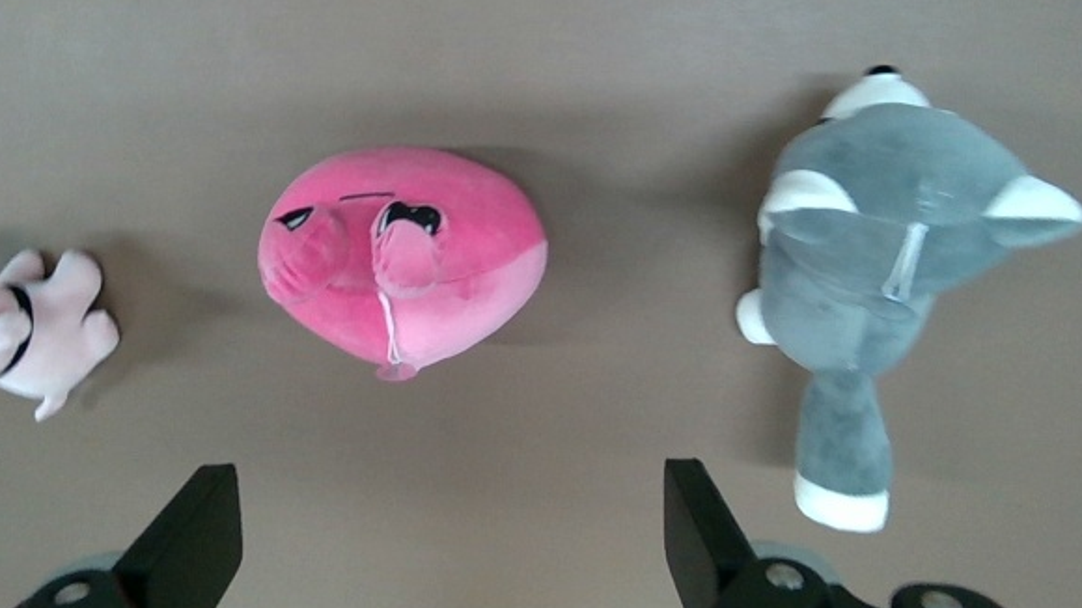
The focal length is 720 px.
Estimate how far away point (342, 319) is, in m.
0.437
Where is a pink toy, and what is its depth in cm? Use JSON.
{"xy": [403, 250], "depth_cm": 36.5}
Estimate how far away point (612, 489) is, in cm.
57.7
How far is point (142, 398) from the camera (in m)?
0.644
